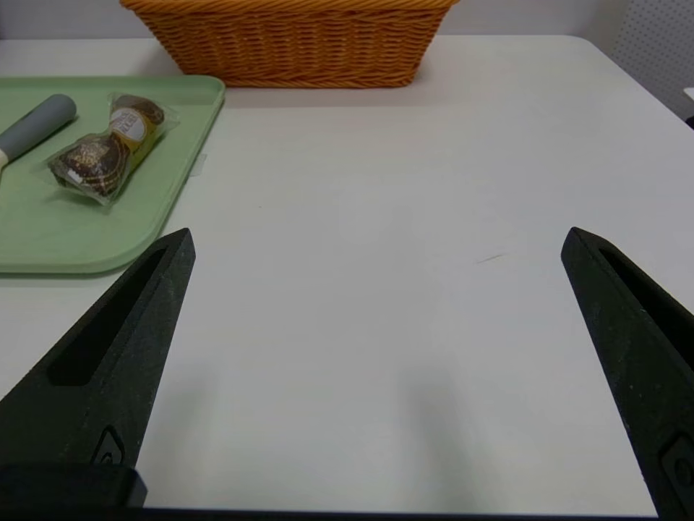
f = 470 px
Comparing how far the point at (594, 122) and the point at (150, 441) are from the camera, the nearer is the point at (150, 441).
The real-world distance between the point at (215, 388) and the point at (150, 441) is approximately 33 mm.
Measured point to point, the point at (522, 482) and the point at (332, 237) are 163 mm apart.
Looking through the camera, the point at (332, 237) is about 285 mm away.
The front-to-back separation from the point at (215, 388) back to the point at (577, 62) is 299 mm.
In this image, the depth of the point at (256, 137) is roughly 377 mm.
